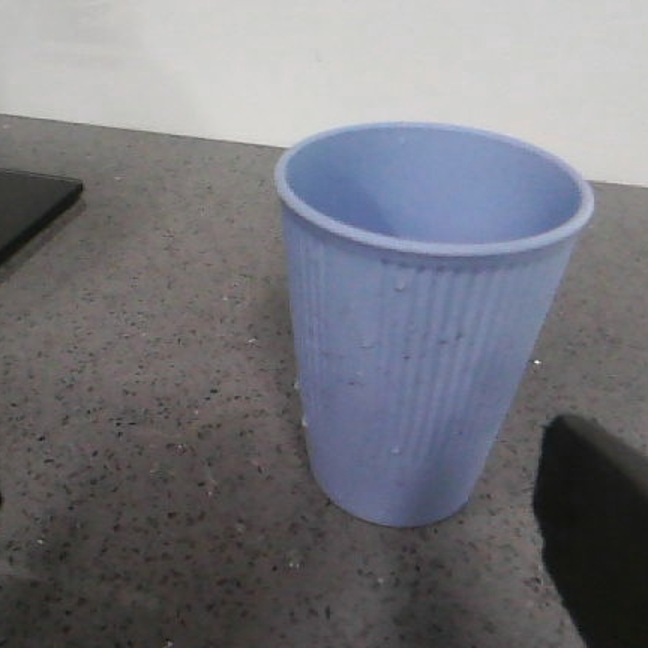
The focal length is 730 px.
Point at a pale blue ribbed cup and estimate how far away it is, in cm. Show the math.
Location: (392, 212)
Opposite edges: (314, 474), (460, 128)
Size in pixels = sqrt((460 - 314)**2 + (474 - 128)**2) = 376 px
True size ~ 11.8 cm
Distance from the camera = focal length * true size / size in pixels = 730 * 11.8 / 376 = 22.9 cm
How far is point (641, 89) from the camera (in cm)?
42.8
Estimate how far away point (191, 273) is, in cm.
36.2
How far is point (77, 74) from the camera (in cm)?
51.2
